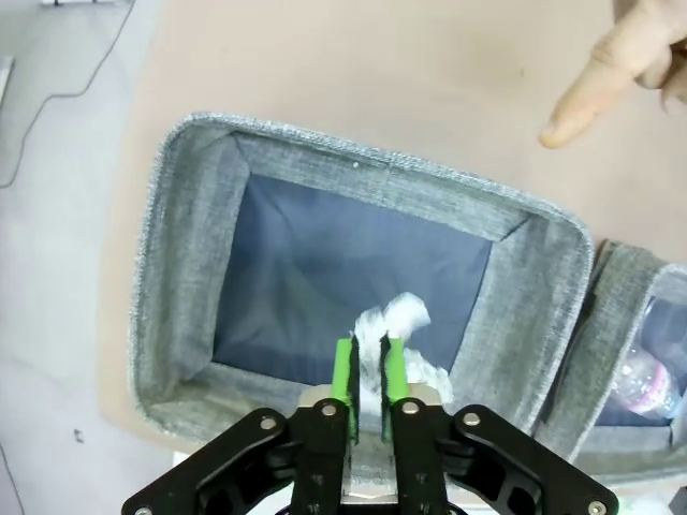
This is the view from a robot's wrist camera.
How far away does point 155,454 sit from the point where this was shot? approx. 132.1 cm
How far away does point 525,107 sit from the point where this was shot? approx. 28.9 cm
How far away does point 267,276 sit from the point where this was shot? approx. 30.4 cm
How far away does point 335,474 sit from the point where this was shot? approx. 8.2 cm
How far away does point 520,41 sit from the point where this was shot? approx. 27.7 cm
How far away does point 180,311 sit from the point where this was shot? approx. 29.6 cm
